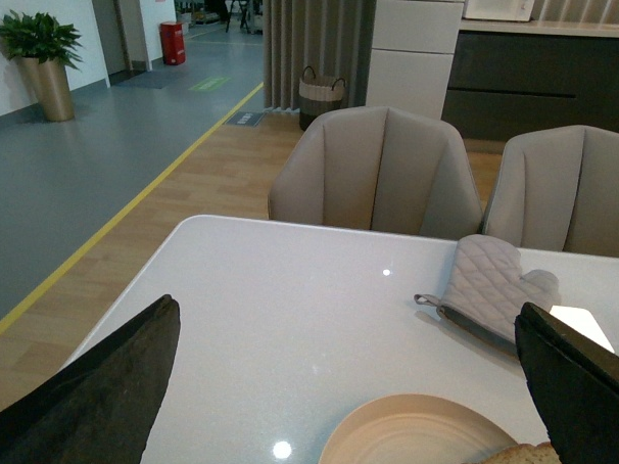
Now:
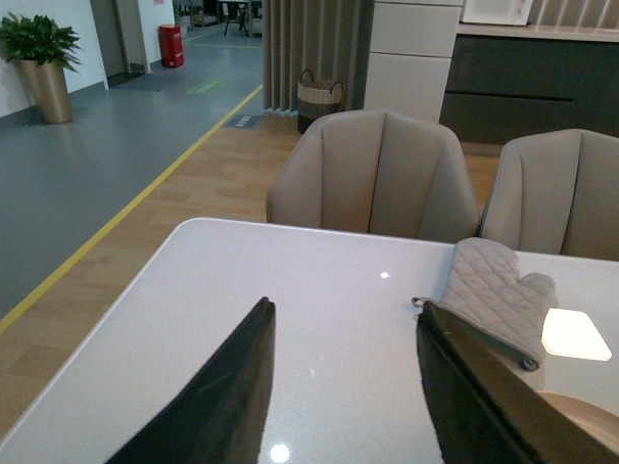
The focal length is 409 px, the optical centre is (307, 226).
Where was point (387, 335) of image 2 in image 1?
[390, 332]
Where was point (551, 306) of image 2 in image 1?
[554, 303]
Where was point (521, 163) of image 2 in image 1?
[524, 159]
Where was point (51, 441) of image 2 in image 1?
hidden
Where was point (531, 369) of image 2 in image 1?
hidden
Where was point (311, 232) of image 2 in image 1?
[313, 229]
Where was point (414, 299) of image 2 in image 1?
[416, 296]
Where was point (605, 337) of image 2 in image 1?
[608, 335]
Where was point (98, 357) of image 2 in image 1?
hidden
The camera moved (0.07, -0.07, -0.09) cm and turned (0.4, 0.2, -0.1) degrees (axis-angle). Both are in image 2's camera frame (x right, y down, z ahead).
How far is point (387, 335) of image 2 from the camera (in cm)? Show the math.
Same point in image 1: (390, 332)
Lens distortion: small
With the camera's turn undone = (390, 332) rotated by (-0.4, -0.2, 0.1) degrees = (388, 335)
Parallax in x = 388 - 387 = 1 px, too small to triangulate
Depth by eye ≈ 56.6 cm
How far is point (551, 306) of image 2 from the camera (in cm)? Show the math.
Same point in image 1: (554, 303)
Lens distortion: small
With the camera's turn undone = (554, 303) rotated by (-0.4, -0.2, 0.1) degrees = (552, 306)
Parallax in x = 552 - 551 = 1 px, too small to triangulate
Depth by eye ≈ 61.2 cm
